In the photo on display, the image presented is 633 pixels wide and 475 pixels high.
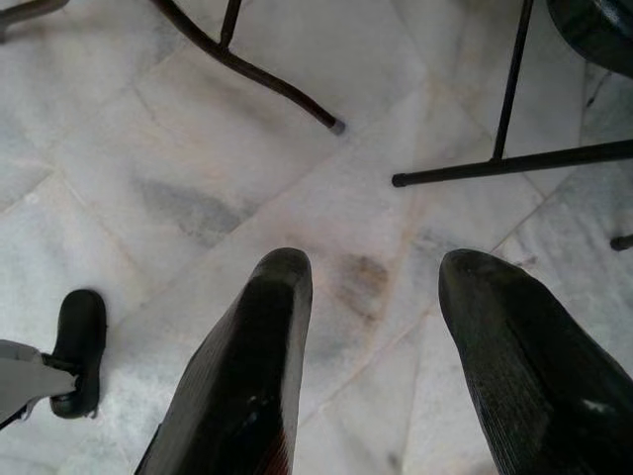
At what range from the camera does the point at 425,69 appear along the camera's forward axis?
736mm

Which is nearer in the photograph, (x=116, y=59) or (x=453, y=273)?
(x=453, y=273)

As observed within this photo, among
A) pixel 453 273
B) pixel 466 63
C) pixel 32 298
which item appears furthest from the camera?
pixel 466 63

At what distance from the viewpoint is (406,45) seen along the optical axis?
2.423ft

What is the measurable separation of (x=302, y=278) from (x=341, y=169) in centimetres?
63.5

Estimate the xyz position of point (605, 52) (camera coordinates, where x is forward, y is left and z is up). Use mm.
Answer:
(348, -255, 157)

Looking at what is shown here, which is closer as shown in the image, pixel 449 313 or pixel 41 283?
pixel 449 313

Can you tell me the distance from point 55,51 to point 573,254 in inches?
39.28

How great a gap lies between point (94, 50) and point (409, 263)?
0.671m

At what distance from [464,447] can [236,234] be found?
21.20 inches

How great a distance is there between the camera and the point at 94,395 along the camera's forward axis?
2.006ft

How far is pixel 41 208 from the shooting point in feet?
2.191

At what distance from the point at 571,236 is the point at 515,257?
11.7 centimetres

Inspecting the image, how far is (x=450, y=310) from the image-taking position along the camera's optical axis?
9.8cm

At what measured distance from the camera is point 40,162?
0.675 metres

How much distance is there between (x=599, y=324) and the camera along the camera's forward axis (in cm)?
72.3

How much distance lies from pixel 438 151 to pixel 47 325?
731 mm

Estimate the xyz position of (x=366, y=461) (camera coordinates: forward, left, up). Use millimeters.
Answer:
(663, -84, -387)

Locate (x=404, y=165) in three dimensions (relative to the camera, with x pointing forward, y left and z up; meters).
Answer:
(0.715, -0.158, 0.119)

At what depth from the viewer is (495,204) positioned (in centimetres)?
72.5

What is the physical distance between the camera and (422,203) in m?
0.713

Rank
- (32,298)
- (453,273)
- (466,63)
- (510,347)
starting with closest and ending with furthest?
(510,347) → (453,273) → (32,298) → (466,63)

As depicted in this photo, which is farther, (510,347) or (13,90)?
(13,90)
